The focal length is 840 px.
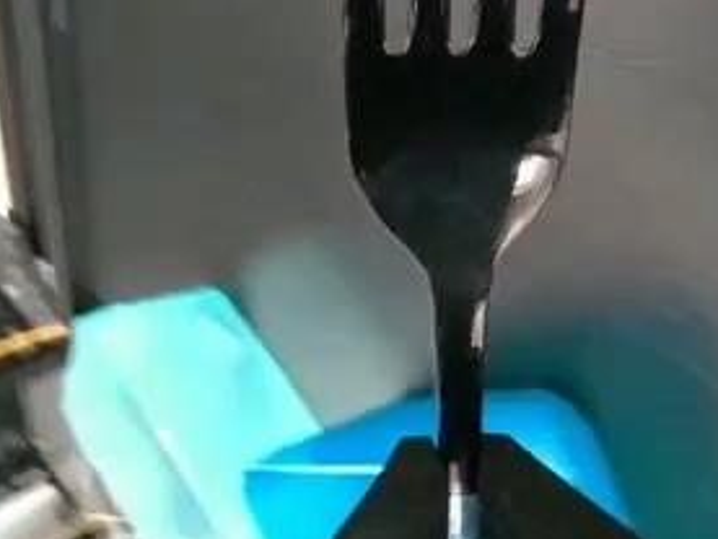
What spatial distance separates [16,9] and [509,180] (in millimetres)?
415

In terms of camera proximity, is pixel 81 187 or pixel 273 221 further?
pixel 81 187

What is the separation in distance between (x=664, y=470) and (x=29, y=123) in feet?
1.335

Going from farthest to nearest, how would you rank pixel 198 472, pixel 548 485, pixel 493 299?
pixel 198 472, pixel 493 299, pixel 548 485

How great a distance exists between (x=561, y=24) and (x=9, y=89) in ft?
1.544

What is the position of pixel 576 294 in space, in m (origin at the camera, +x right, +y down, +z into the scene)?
(0.061, 0.007, 0.236)

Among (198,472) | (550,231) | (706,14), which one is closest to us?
(706,14)

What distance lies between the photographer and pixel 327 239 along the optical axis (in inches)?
12.69

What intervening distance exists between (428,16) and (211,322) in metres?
0.316

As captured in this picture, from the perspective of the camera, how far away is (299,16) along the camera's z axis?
0.940 ft

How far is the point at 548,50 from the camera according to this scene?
0.093 metres

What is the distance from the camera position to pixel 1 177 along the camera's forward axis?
1.954 feet

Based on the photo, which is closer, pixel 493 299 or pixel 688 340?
pixel 688 340

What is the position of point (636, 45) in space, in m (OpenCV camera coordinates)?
(0.064, -0.051, 0.195)

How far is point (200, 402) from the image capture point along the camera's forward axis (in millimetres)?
365

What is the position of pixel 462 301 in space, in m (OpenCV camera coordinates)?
(0.012, 0.004, 0.095)

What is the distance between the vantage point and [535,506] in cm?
8.0

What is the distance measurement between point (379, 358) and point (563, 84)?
240 mm

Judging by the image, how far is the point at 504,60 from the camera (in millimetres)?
93

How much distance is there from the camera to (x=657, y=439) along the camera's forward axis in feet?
0.760

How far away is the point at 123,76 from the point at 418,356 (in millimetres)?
206

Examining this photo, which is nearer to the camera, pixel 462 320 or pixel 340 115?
pixel 462 320

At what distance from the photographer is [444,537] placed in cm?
7.4
